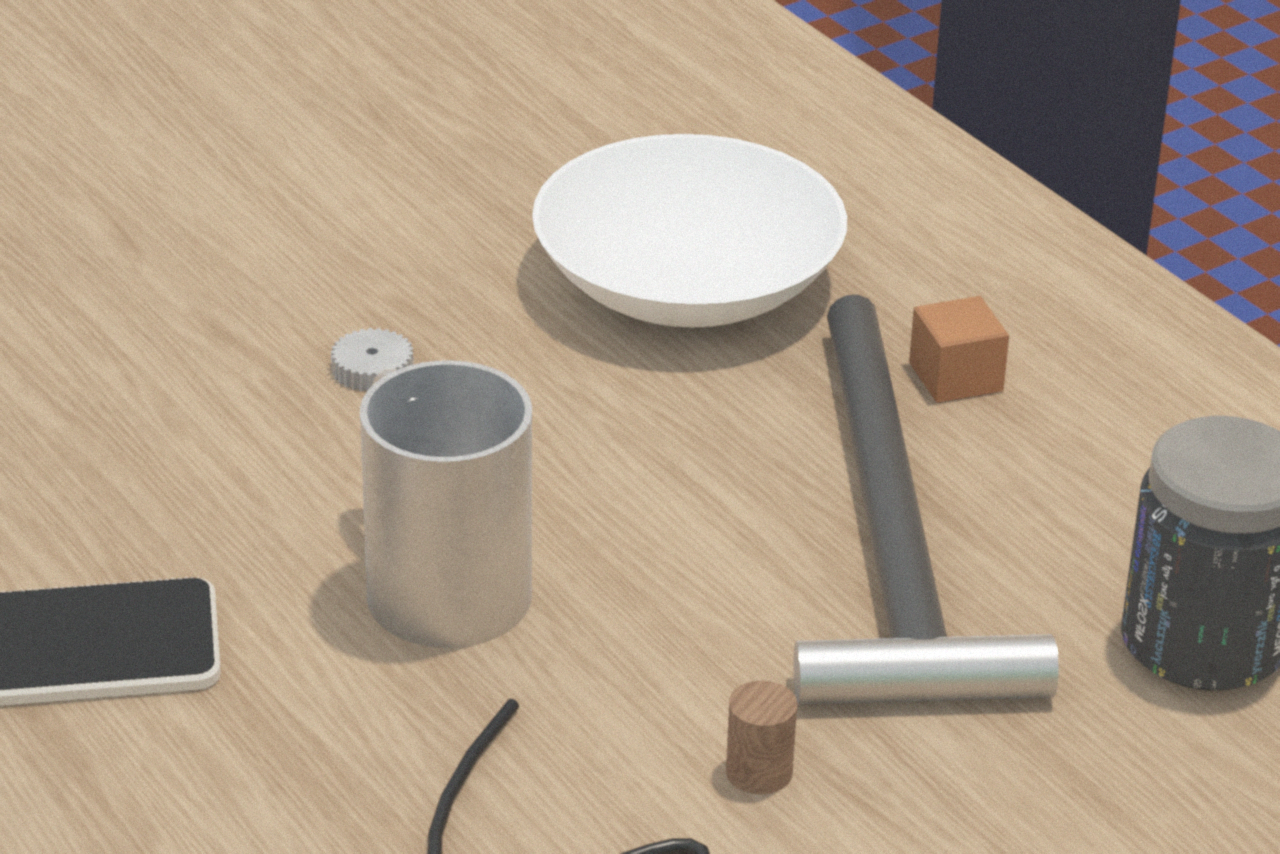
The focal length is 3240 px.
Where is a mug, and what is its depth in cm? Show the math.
Location: (447, 508)
Edge pixels: (446, 361), (446, 647)
Apparent span = 647 − 361 = 286 px
True span ≈ 12.4 cm
Depth = focal length × true span / apparent span = 3240 × 12.4 / 286 = 140.5 cm
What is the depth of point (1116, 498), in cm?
150.8
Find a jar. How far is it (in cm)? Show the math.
Location: (1207, 556)
Edge pixels: (1200, 417), (1200, 689)
Apparent span = 689 − 417 = 272 px
True span ≈ 11.7 cm
Depth = focal length × true span / apparent span = 3240 × 11.7 / 272 = 139.4 cm
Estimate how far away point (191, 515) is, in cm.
148.3
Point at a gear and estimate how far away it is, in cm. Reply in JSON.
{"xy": [368, 356], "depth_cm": 157.0}
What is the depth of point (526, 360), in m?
1.588
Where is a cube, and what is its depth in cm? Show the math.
Location: (958, 349)
Edge pixels: (951, 301), (967, 397)
Apparent span = √((967 − 951)² + (397 − 301)²) = 97 px
True span ≈ 4.7 cm
Depth = focal length × true span / apparent span = 3240 × 4.7 / 97 = 157.0 cm
